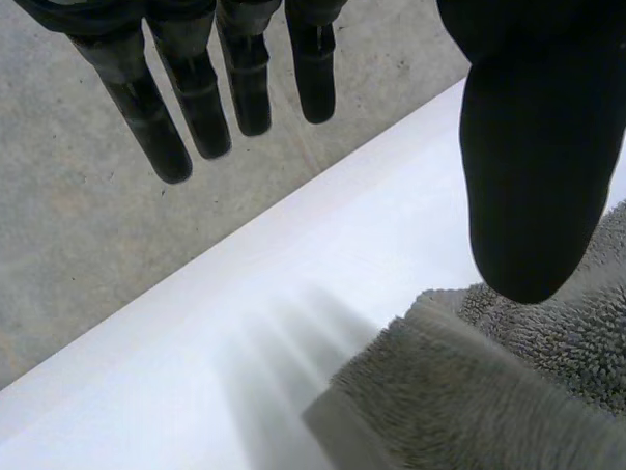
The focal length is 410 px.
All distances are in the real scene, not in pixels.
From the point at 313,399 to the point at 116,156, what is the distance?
1.417ft

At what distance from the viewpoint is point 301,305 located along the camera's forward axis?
317mm

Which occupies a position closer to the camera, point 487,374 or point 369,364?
point 487,374

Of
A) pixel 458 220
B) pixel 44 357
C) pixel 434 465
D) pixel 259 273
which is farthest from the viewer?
pixel 44 357

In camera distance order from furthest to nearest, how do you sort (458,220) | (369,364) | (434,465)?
(458,220) → (369,364) → (434,465)

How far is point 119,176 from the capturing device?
0.525 metres

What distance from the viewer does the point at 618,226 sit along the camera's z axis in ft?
0.727

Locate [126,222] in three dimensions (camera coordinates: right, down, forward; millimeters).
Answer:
(-246, -16, 539)

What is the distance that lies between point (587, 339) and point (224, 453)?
7.53 inches

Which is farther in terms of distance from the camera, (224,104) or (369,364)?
(224,104)

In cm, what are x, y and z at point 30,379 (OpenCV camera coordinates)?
(-34.2, 17.5, 49.2)

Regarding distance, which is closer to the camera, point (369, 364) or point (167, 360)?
point (369, 364)

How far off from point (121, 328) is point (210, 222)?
0.183 m

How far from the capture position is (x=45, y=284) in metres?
0.515

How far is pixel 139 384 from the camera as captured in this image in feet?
1.108

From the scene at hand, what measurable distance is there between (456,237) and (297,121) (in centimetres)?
37.8

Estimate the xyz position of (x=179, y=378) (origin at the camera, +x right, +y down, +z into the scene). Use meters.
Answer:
(-0.103, 0.111, 0.315)

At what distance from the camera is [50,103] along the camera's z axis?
18.95 inches

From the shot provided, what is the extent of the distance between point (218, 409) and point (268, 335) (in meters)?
0.064

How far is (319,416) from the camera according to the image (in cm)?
21.3

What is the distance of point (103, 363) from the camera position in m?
0.416

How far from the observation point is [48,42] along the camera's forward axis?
469mm

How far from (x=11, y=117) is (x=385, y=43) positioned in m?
0.516
